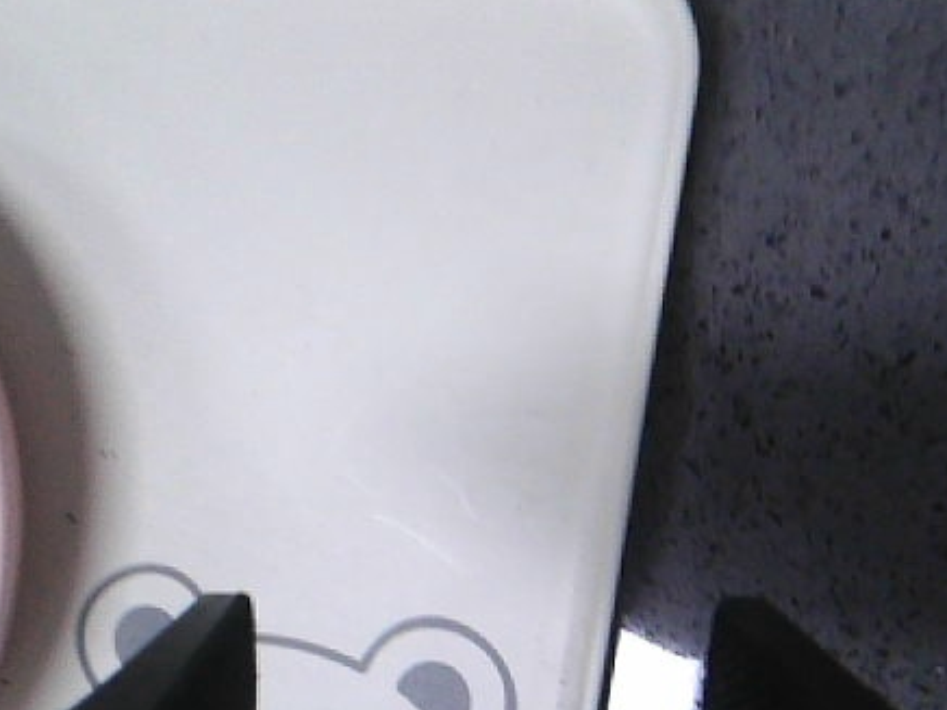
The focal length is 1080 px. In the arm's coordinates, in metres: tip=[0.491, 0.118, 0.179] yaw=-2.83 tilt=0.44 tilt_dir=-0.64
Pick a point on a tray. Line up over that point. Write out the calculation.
Tray: pixel (296, 207)
Going straight down, the gripper lands at: (606, 550)
Error right in the picture ≈ -0.073 m
Error up in the picture ≈ 0.073 m
Picture right, in the arm's axes = (cos(yaw), sin(yaw)) = (cos(-2.83), sin(-2.83)) = (-0.952, -0.307)
Picture up, in the arm's axes = (-sin(yaw), cos(yaw)) = (0.307, -0.952)
Move = error right · picture right + error up · picture up = -0.073 · (-0.952, -0.307) + 0.073 · (0.307, -0.952) = (0.092, -0.047) m
Target = tip + move = (0.491, 0.118) + (0.092, -0.047) = (0.583, 0.071) m
Distance to move = √(0.092² + (-0.047)²) = 0.103 m
Lined up to begin with (within 0.02 m)? 0.103 ≥ 0.02, so no
